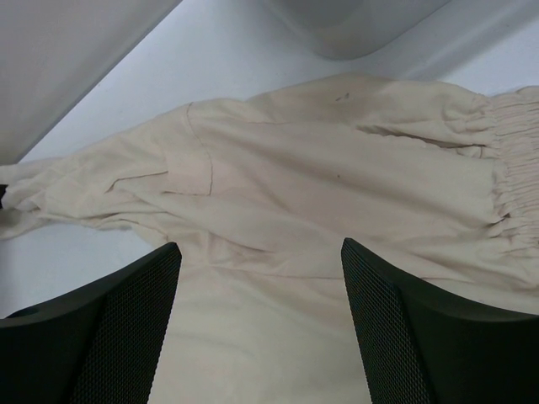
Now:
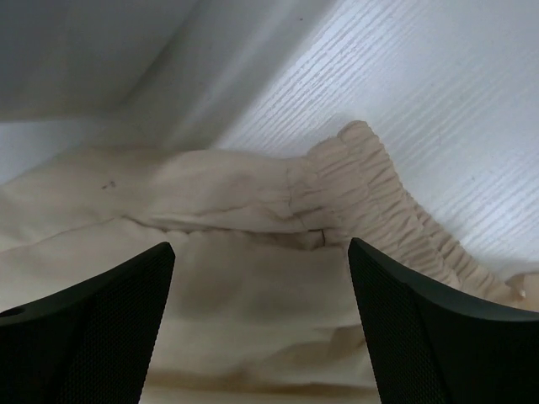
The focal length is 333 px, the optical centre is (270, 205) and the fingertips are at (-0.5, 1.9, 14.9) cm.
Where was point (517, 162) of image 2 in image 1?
out of view
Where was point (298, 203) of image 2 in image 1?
[472, 123]
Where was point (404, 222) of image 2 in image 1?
out of view
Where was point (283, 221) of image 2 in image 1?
[456, 134]
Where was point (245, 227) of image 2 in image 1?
[426, 135]
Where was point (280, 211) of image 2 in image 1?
[456, 127]
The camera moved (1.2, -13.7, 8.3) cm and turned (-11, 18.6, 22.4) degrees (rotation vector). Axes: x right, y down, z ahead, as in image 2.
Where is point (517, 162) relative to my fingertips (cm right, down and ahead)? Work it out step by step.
Same point in image 1: out of view, so can't triangulate
Depth by eye ≈ 16.5 cm
Right of the camera ≈ 12.4 cm
Down from the camera ≈ -2.1 cm
From the fingertips = (right, down, depth) − fingertips = (12.4, -2.1, 16.5) − (-0.5, 1.9, 14.9) = (12.9, -4.0, 1.6) cm
If I closed now, would that point be between the fingertips? no
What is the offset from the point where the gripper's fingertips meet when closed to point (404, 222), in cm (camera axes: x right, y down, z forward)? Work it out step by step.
Same point in image 1: out of view, so can't triangulate
Depth by eye ≈ 17.2 cm
Right of the camera = (x − centre x) × depth ÷ focal length = (404 − 270) × 17.2 ÷ 333 = 6.9 cm
Down from the camera = (y − centre y) × depth ÷ focal length = (222 − 205) × 17.2 ÷ 333 = 0.9 cm
From the fingertips = (right, down, depth) − fingertips = (6.9, 0.9, 17.2) − (-0.5, 1.9, 14.9) = (7.4, -1.0, 2.3) cm
If I closed now, would that point be between the fingertips? no
